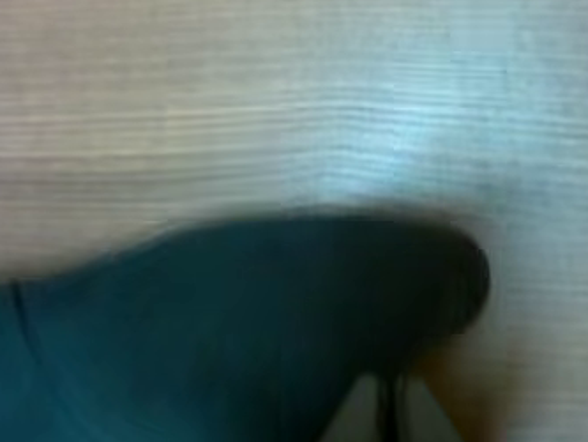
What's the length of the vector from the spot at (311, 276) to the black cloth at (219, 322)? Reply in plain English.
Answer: The distance from the spot at (311, 276) to the black cloth at (219, 322) is 42 mm.
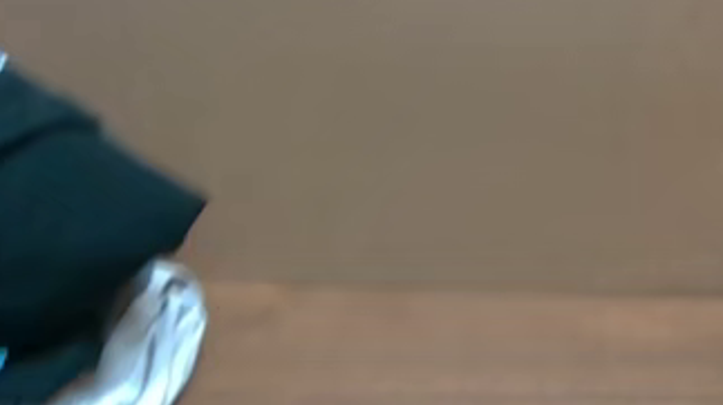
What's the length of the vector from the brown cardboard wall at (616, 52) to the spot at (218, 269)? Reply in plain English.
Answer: The distance from the brown cardboard wall at (616, 52) to the spot at (218, 269) is 389 mm.
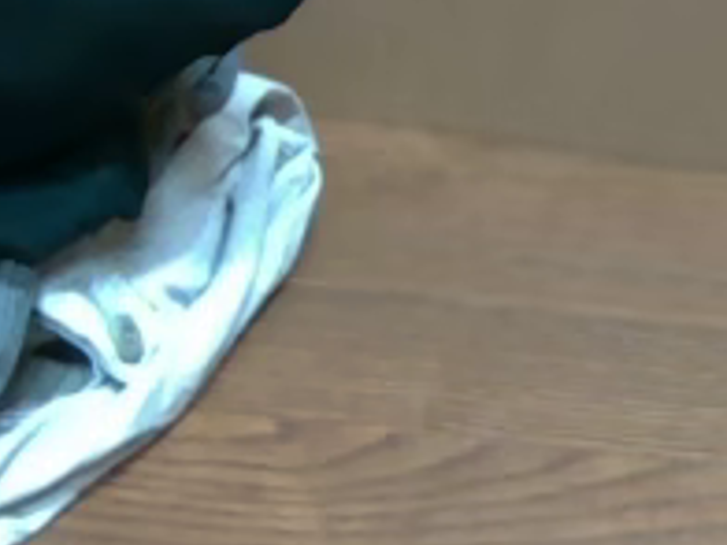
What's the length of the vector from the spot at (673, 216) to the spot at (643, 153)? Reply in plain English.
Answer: The distance from the spot at (673, 216) to the spot at (643, 153) is 65 mm.
